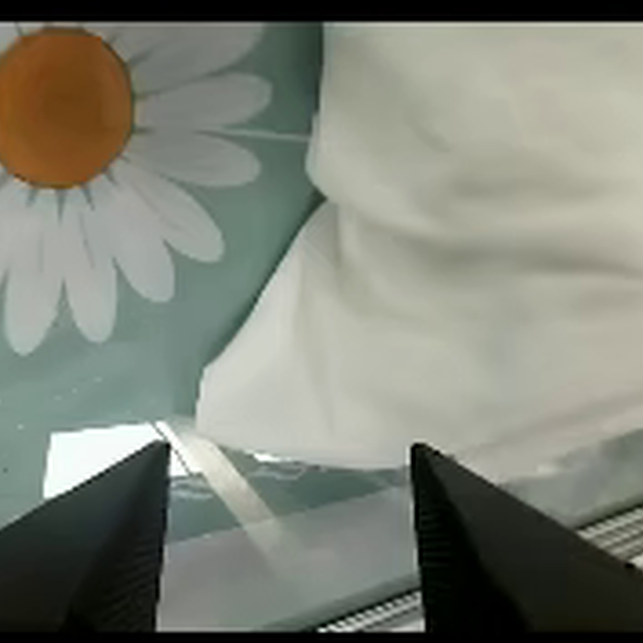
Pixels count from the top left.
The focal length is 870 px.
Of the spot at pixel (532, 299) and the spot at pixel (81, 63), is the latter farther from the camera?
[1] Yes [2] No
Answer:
2
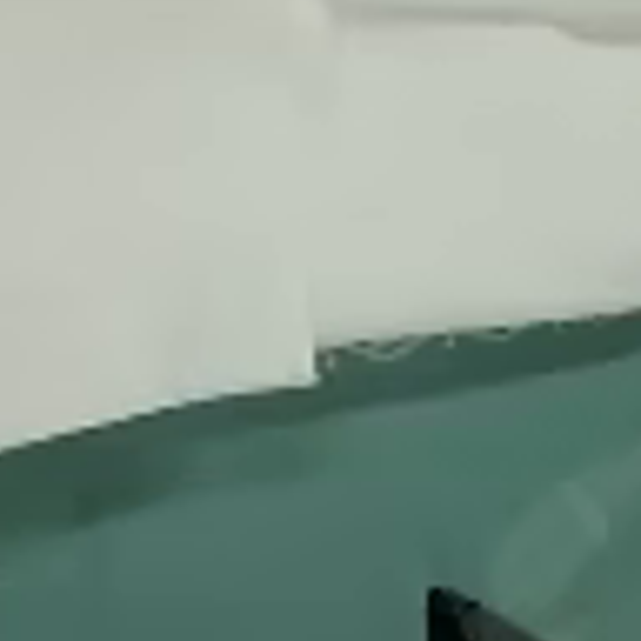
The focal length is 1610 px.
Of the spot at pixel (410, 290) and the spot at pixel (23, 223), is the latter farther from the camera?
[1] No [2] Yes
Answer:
1
